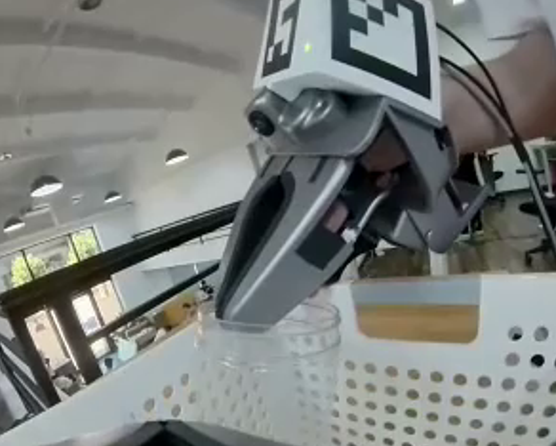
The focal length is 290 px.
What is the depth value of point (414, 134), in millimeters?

125

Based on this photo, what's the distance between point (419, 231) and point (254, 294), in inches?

3.9

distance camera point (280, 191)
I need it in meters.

0.179

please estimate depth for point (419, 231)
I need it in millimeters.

168

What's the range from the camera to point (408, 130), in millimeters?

124

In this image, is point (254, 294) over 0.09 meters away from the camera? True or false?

True.

